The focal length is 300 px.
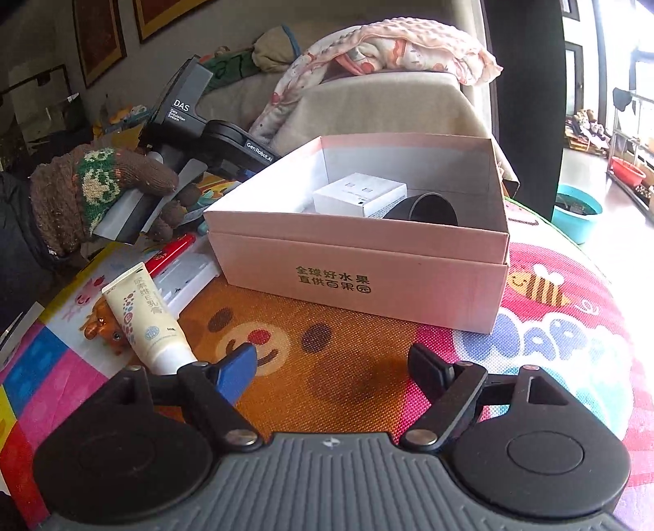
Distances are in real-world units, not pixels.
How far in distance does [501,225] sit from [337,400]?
0.129m

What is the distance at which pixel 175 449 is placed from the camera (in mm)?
48

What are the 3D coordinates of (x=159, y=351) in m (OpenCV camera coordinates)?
(-0.098, 0.044, 0.151)

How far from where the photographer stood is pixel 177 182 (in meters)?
0.222

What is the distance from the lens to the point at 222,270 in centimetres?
23.0

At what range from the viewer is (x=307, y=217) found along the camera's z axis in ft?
0.539

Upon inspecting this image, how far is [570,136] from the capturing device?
2.015 m

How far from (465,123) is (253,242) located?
34.7cm

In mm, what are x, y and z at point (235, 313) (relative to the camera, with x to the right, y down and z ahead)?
(-69, 28, 213)

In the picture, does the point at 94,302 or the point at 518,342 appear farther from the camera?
the point at 94,302

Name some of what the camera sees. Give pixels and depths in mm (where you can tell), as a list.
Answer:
- orange toy [102,327]: 179 mm
- white box [360,198]: 268 mm
- clear flat case [192,278]
- cream tube [143,315]: 172 mm
- black cylinder [429,208]: 206 mm

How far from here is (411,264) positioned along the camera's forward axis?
0.498 ft

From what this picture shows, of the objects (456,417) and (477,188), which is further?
(477,188)

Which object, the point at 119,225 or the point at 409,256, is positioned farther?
the point at 119,225

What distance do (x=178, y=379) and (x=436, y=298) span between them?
0.429ft

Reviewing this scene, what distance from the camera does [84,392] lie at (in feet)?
0.535

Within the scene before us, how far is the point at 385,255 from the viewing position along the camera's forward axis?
15.5 centimetres

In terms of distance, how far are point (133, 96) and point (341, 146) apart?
2010 millimetres
